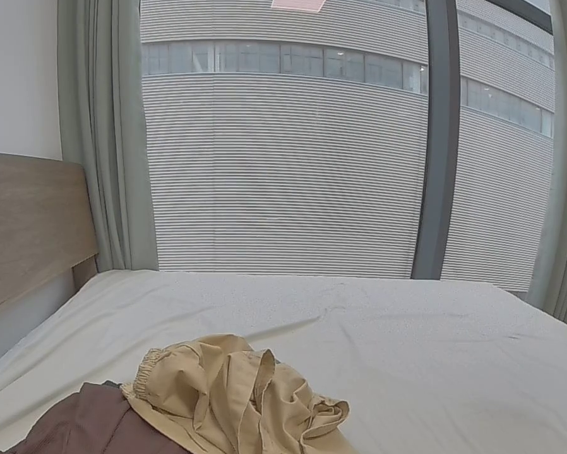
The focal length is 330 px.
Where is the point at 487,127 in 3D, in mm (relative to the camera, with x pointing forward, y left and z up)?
(1658, -1060, 565)

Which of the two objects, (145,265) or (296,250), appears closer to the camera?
(145,265)

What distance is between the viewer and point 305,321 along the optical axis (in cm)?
88.1

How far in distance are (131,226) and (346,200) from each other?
100.4 cm

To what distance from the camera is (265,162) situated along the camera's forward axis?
155.0 cm

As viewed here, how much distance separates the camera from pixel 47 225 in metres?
0.88

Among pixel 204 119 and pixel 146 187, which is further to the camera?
pixel 204 119

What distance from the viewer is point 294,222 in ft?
5.24

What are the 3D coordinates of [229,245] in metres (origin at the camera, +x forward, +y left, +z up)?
(1.533, 0.251, -0.084)

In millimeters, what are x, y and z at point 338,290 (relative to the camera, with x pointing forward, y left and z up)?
(1240, -210, -231)

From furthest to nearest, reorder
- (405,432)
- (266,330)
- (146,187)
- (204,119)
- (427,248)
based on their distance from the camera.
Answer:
(427,248)
(204,119)
(146,187)
(266,330)
(405,432)

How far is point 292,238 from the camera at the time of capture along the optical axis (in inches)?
62.95

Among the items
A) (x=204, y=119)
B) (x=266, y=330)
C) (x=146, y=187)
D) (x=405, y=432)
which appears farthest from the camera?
(x=204, y=119)

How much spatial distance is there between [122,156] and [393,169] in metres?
1.25

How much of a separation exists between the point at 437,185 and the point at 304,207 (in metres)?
0.67

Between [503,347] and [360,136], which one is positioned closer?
[503,347]

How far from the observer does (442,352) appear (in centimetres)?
77.8

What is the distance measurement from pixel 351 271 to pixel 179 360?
137.1 cm

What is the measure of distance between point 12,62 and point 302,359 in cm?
122.9

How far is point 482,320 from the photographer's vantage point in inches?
41.34

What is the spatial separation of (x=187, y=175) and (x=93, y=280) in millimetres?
634

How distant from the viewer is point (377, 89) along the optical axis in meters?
1.62

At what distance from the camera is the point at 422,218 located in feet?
5.63
